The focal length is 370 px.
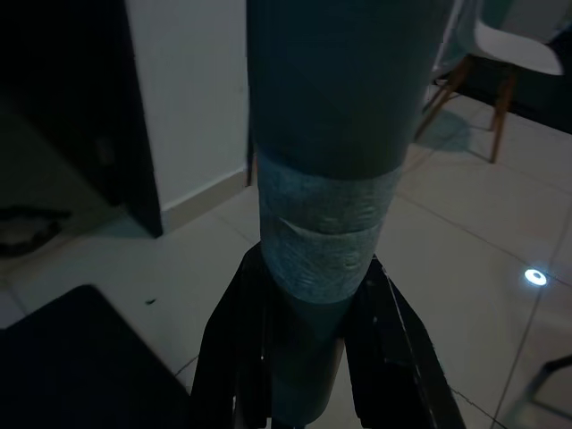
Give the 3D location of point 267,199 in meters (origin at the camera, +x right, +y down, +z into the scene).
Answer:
(-0.004, -0.002, 0.062)

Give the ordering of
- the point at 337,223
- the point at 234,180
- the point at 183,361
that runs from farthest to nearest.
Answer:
1. the point at 234,180
2. the point at 183,361
3. the point at 337,223

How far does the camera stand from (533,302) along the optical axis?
103.1 centimetres

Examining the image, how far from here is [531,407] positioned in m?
0.827

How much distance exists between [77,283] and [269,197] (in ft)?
3.237

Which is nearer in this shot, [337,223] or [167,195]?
[337,223]

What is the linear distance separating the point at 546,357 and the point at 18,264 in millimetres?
1347

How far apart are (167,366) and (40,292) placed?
362mm

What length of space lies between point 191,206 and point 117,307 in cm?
33.0

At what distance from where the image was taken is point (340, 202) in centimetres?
5.6

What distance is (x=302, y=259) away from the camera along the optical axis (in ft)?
0.208

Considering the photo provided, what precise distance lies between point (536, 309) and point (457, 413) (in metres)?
1.187

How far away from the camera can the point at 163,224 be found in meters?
0.998

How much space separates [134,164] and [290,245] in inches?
35.47

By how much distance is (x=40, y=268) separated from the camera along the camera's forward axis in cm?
89.6

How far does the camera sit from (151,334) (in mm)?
830

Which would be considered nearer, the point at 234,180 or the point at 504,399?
the point at 504,399

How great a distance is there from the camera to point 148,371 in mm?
782

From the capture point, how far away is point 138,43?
73.2 cm

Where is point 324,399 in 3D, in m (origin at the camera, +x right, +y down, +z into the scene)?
(0.010, 0.052, 0.101)

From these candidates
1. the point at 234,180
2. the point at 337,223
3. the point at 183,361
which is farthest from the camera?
the point at 234,180

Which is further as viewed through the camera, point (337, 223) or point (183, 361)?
point (183, 361)

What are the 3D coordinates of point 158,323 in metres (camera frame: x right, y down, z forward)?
(-0.305, 0.260, 0.847)
